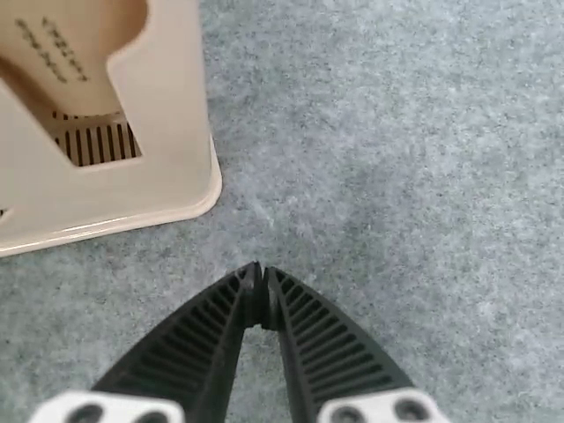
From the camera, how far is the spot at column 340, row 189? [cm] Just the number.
19.5
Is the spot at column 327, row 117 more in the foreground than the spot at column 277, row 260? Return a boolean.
false
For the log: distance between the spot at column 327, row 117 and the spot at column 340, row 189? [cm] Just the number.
4.2
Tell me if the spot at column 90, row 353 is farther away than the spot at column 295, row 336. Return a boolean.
true
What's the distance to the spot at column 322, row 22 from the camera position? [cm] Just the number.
23.5
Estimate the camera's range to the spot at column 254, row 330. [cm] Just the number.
16.8
